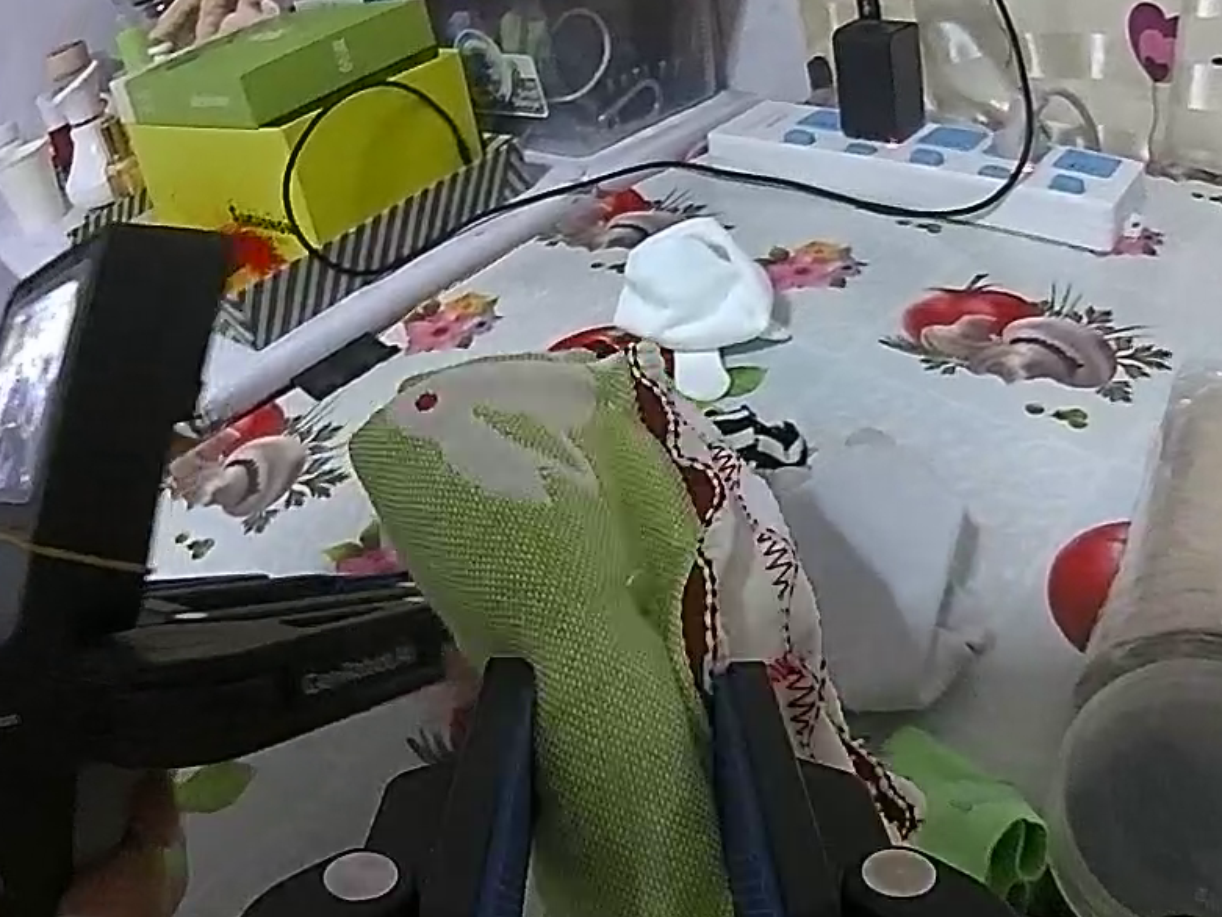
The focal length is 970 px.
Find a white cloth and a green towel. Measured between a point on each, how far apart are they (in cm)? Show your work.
White cloth: at (695, 293), depth ≈ 39.4 cm
Green towel: at (981, 830), depth ≈ 16.3 cm
Offset across the image ≈ 14.2 cm
Depth offset = 39.4 − 16.3 = 23.1 cm
Distance = √(offset across the image² + depth offset²) = √(14.2² + 23.1²) = 27.1 cm
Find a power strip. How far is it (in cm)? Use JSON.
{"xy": [1077, 193], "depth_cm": 43.0}
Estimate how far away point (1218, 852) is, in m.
0.143
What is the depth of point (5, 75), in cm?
85.6
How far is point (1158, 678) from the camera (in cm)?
17.5
